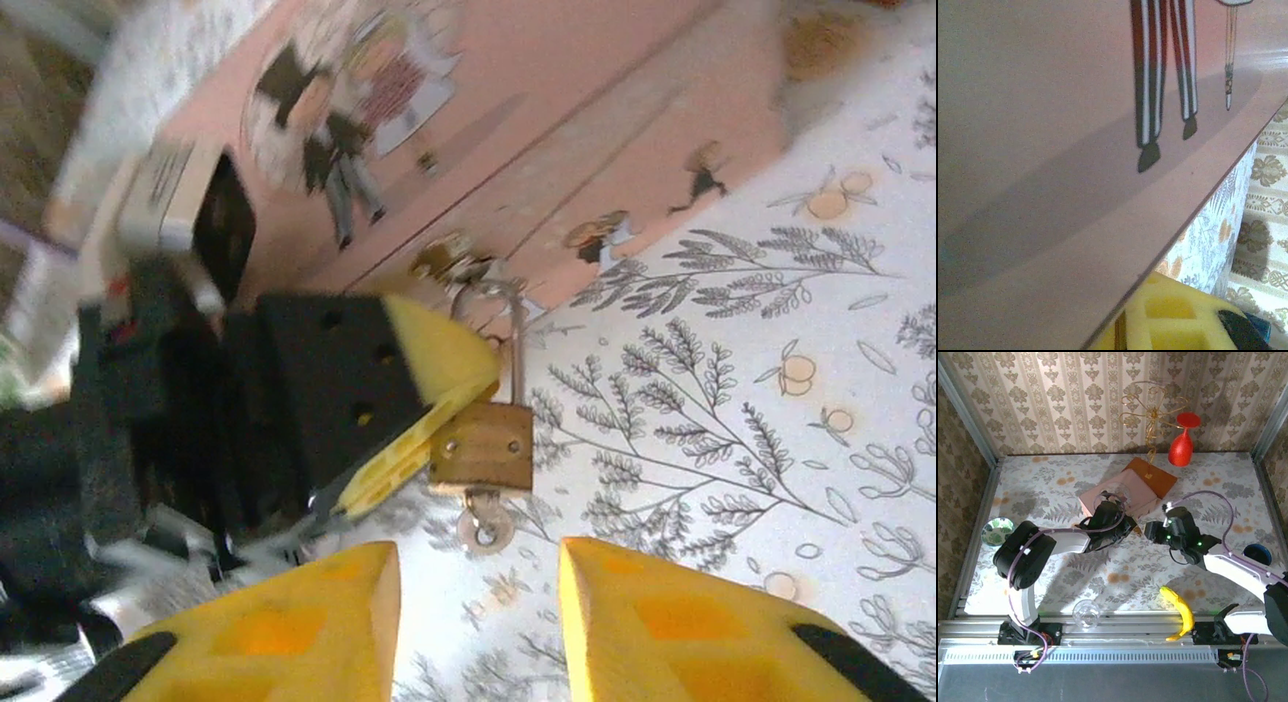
Input: What is the lateral distance, with direction, from the gripper tips to the pink picture box at (585,118)? A rough figure will do.
Output: 3 cm right
Input: How far do you have to raise or lower the gripper, in its own frame, to point straight at the pink picture box at (585,118)? A rough figure will do.
Output: 6 cm up
Input: Measure how far the silver key at (481,524) is from the gripper's fingertips. A rough figure will do.
Output: about 7 cm
Input: Robot self-check: advance 7 cm in gripper direction; still short of the pink picture box at (585,118)? Return a boolean.
Output: true
Input: please estimate depth for the small brass padlock at (488,447)
A rough figure will do.
Output: about 16 cm
